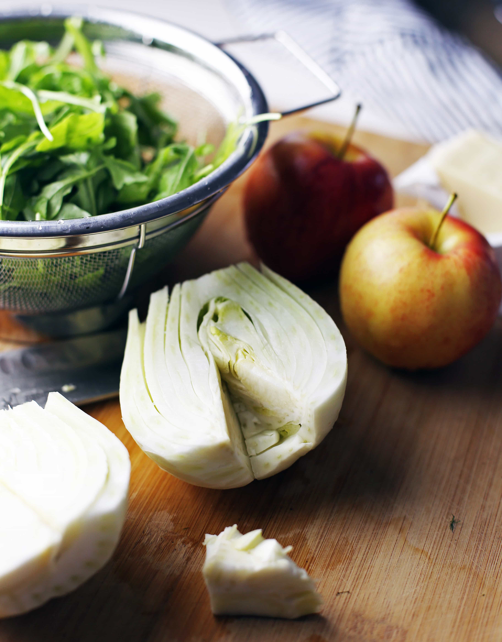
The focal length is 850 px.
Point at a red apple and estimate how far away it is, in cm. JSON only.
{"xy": [310, 203], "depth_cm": 42.1}
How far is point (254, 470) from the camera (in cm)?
33.6
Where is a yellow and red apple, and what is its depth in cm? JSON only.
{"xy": [419, 287], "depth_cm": 37.0}
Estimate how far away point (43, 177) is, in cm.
38.1
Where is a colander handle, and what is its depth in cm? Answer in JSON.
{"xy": [299, 56], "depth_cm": 42.9}
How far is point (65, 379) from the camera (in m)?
0.376
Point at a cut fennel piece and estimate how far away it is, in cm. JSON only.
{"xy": [232, 377], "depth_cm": 34.5}
